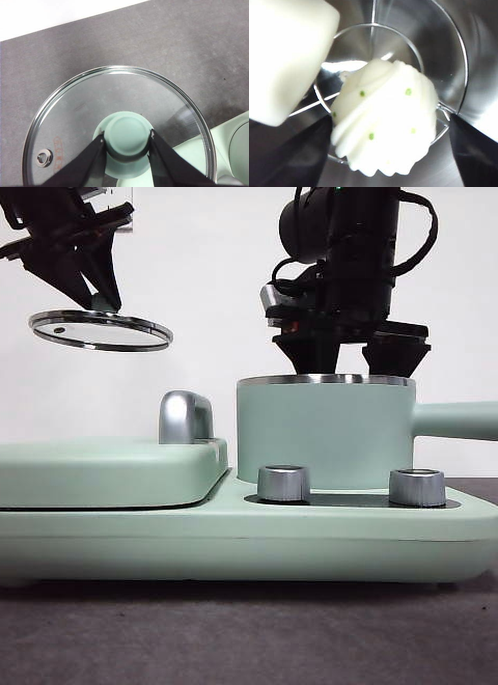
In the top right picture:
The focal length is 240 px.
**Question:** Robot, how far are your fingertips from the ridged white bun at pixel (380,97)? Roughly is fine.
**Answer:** about 3 centimeters

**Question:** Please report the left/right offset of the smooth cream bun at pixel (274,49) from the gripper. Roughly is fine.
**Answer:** left by 4 centimeters

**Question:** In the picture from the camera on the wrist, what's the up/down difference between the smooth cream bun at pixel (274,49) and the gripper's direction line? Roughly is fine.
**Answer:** up by 5 centimeters

